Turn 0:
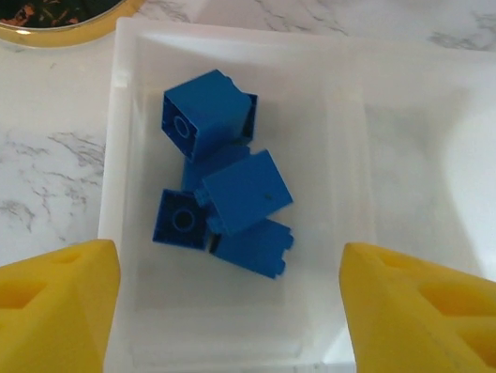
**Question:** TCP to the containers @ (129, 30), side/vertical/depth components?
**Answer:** left 5.2 centimetres, up 3.2 centimetres, forward 12.0 centimetres

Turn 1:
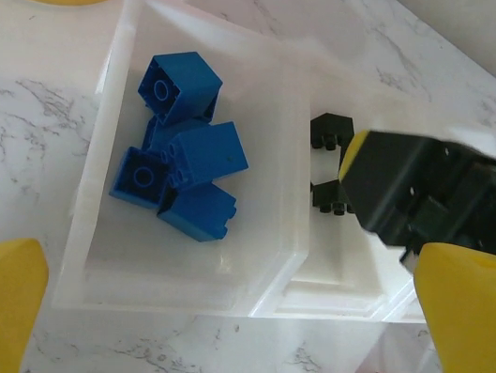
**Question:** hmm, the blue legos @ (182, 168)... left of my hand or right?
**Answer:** left

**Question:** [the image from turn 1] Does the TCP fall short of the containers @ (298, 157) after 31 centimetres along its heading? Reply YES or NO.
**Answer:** NO

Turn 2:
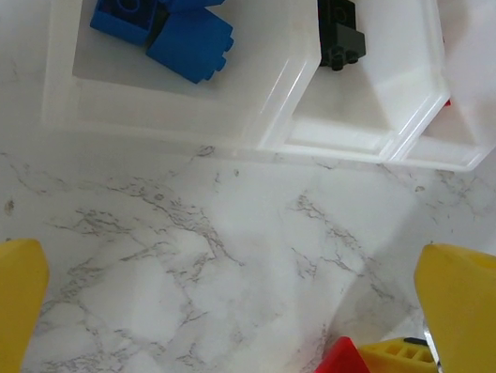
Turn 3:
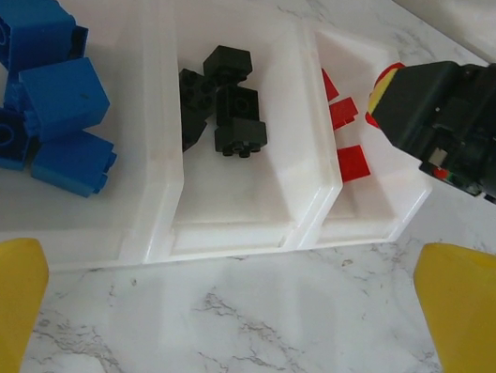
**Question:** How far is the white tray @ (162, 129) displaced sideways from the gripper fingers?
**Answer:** left 3.9 centimetres

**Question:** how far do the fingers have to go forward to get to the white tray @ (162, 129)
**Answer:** 11.7 centimetres

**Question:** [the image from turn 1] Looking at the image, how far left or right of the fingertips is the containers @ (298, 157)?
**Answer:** right 4.3 centimetres

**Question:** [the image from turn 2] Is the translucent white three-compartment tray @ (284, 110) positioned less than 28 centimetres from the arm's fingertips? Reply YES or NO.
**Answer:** YES

